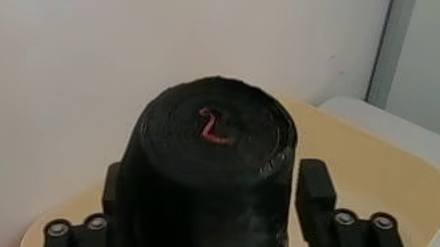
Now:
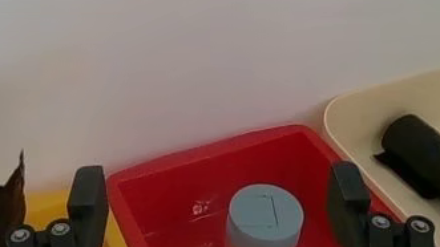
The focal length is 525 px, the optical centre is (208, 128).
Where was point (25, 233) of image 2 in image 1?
on the gripper
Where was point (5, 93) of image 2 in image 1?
out of view
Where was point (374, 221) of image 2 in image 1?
on the gripper
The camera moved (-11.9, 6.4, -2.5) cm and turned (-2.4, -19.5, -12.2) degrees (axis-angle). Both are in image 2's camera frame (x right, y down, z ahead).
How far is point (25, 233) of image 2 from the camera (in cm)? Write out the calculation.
Same point in image 1: it moves with the camera, so can't triangulate
Depth ≈ 14.8 cm
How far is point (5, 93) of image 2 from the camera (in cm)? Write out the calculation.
Same point in image 1: out of view, so can't triangulate
Depth ≈ 33.2 cm
